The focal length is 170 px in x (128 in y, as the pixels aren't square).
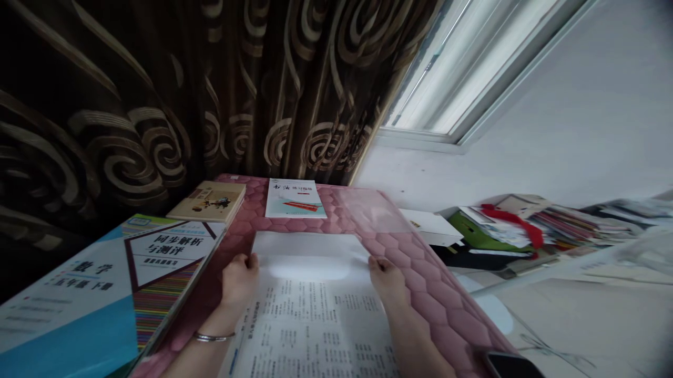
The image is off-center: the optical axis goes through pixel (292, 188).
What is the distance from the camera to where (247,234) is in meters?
0.472

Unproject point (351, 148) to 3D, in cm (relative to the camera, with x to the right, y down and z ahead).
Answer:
(24.8, -22.2, 69.7)

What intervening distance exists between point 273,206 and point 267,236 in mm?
164

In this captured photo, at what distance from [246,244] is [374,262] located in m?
0.314

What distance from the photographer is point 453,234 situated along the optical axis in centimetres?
94.7

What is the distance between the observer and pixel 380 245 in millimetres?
489

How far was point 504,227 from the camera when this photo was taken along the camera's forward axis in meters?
1.015

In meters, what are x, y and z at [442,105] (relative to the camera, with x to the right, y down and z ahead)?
(0.842, -0.618, 0.927)

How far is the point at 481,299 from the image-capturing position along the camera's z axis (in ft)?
3.474

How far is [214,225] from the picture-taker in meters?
0.393

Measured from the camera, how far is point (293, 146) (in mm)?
751

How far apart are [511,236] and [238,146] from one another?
168.1 centimetres

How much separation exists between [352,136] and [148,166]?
0.653m

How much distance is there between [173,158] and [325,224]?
1.670ft

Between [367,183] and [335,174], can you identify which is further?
[367,183]

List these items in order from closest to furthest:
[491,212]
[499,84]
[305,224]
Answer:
[305,224]
[499,84]
[491,212]

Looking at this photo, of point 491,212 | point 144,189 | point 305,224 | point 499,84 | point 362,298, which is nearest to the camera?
point 362,298

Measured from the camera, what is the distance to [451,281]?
1.348 feet

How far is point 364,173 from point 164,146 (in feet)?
3.068

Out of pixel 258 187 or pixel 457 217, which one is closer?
pixel 258 187

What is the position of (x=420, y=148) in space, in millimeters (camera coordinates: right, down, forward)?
(642, -271, 831)

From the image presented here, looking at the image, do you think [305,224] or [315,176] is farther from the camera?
[315,176]

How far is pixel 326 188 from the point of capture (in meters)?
0.757
